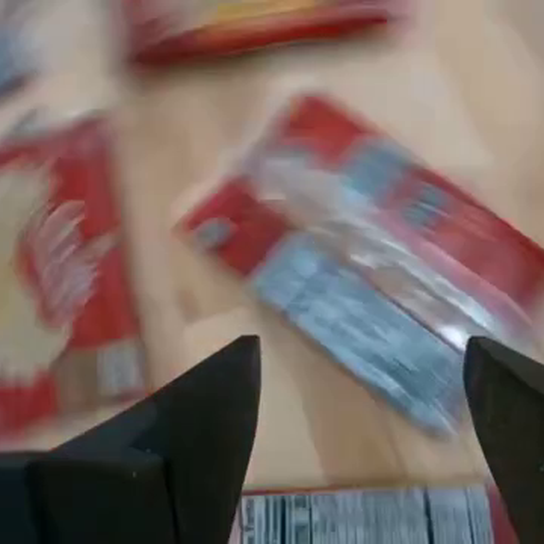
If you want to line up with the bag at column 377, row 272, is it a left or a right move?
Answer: right
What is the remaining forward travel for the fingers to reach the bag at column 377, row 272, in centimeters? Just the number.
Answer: 12.6
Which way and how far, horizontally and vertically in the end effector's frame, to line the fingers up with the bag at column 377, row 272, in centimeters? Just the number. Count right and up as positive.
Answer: 1.9, -2.7
